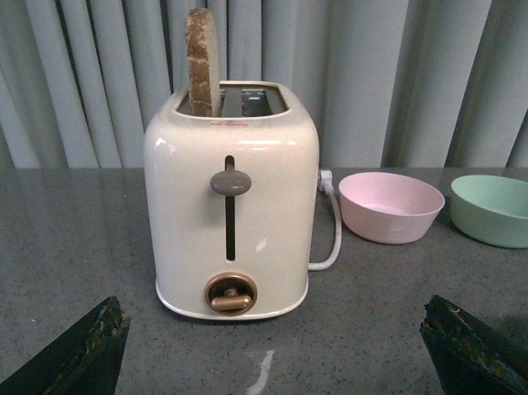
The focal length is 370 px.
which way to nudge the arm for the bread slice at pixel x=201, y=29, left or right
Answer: My answer: left.
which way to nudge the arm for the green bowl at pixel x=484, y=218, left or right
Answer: My answer: right.
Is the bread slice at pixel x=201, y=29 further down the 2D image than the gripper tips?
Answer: No.
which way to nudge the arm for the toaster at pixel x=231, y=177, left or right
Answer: My answer: left.
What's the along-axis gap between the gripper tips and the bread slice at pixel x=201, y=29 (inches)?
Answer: 9.3 inches along the approach axis.
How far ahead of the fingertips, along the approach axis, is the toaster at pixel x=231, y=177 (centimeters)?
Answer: It's 11.8 centimeters.
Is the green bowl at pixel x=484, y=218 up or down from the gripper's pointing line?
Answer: The gripper should go down.
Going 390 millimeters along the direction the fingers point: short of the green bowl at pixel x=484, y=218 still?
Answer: no
